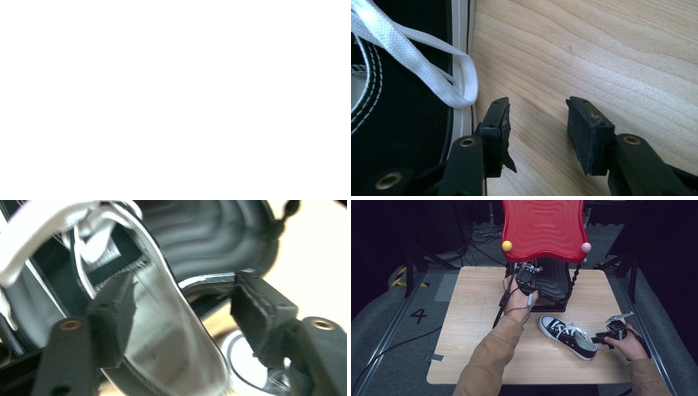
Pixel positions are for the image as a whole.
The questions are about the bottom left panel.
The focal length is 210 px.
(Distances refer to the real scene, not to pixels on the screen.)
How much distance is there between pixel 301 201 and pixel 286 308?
44.7 centimetres

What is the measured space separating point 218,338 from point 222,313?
38 millimetres

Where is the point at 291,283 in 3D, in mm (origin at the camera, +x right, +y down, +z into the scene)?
(187, -23, 337)

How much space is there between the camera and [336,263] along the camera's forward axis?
35.8cm

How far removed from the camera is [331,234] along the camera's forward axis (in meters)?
0.385

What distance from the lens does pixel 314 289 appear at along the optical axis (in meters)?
0.334

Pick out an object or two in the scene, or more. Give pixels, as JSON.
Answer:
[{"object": "black sneaker", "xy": [109, 271]}]

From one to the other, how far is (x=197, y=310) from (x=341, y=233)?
1.048ft

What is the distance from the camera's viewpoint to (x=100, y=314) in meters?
0.076

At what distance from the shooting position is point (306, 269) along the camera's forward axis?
0.350 metres

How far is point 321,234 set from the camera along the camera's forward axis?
1.259 feet

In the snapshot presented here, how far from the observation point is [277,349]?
8.1cm

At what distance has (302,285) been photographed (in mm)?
337

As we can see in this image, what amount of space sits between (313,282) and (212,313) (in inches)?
7.05

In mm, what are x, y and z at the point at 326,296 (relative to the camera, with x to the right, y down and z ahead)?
(237, -2, 330)
